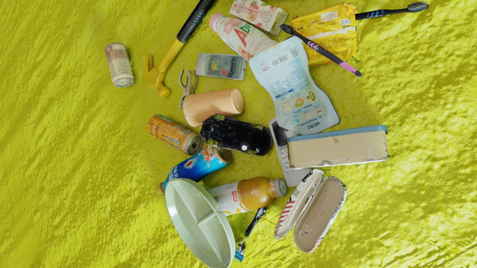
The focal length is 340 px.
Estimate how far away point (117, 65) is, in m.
0.93
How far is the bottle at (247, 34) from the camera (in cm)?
74.3
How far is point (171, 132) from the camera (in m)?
0.82
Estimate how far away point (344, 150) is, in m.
0.58
